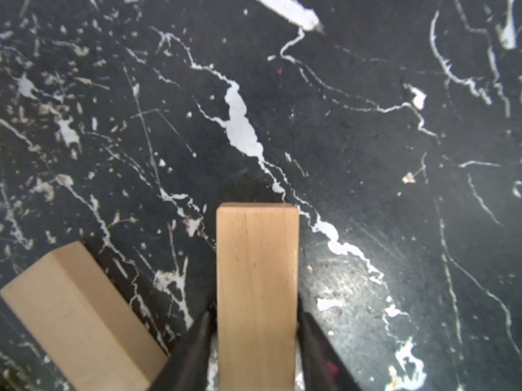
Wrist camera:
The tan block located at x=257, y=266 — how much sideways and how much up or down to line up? 0.1 centimeters left and 3.2 centimeters up
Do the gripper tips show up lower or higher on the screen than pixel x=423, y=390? higher
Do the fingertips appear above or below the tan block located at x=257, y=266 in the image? below
